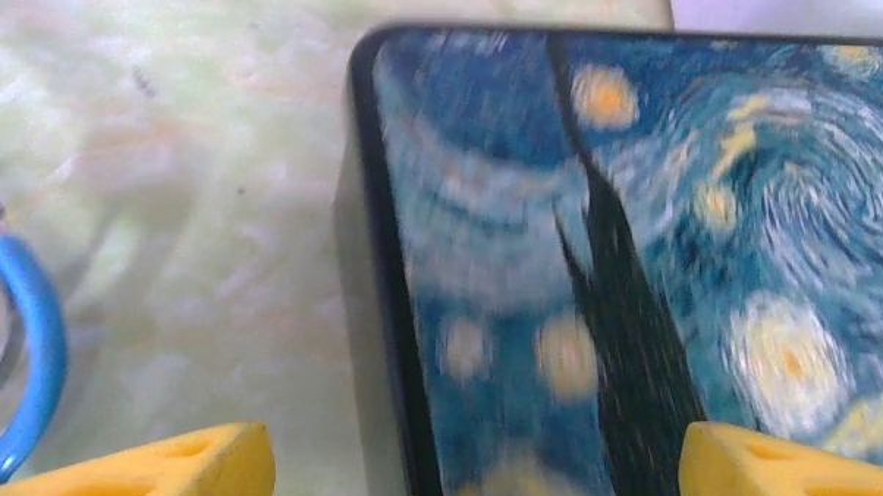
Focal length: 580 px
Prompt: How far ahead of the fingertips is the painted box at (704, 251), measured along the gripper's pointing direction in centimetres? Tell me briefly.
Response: About 4.5 cm along the axis.

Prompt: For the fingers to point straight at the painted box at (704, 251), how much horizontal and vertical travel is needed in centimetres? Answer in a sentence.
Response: Slide 5.2 cm to the right and 0.5 cm up.

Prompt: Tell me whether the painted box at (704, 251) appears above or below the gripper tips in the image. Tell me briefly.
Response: In the image, the painted box at (704, 251) is above the gripper tips.

